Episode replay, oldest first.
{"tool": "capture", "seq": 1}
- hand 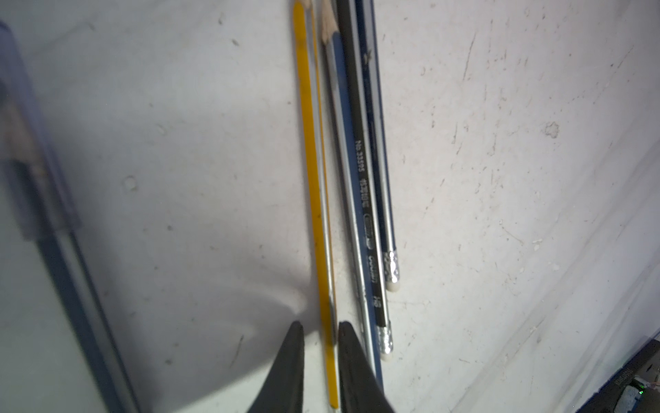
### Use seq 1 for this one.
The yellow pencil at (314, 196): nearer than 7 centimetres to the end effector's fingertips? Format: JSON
{"value": true}

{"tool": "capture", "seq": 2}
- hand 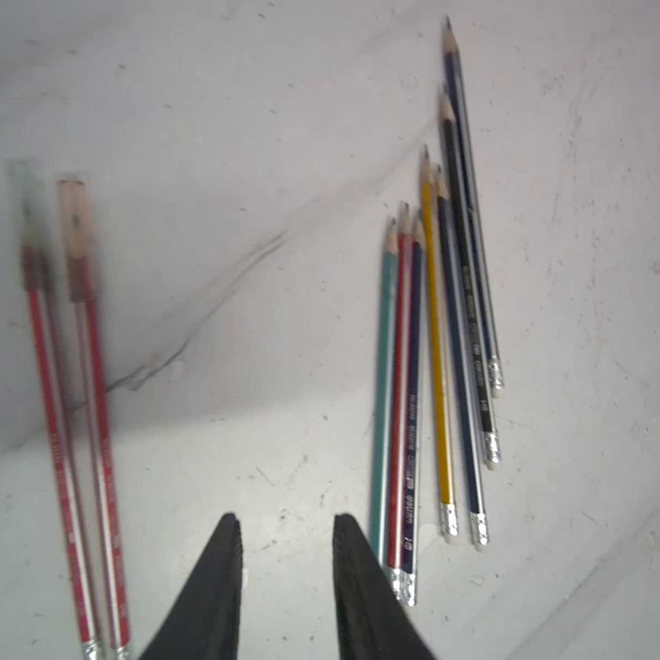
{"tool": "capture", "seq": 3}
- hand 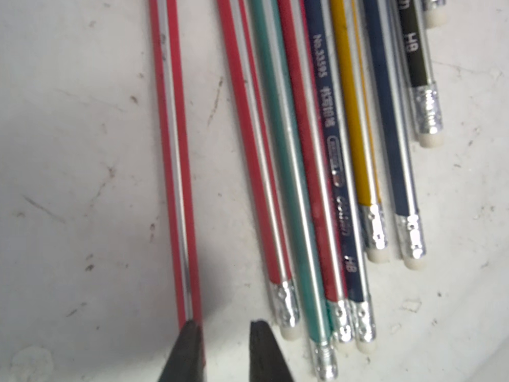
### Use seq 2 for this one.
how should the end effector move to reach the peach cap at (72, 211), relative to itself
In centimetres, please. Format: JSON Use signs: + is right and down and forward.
{"right_cm": -9.3, "down_cm": -5.7, "forward_cm": 9.9}

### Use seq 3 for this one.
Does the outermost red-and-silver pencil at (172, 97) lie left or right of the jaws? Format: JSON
{"value": "left"}

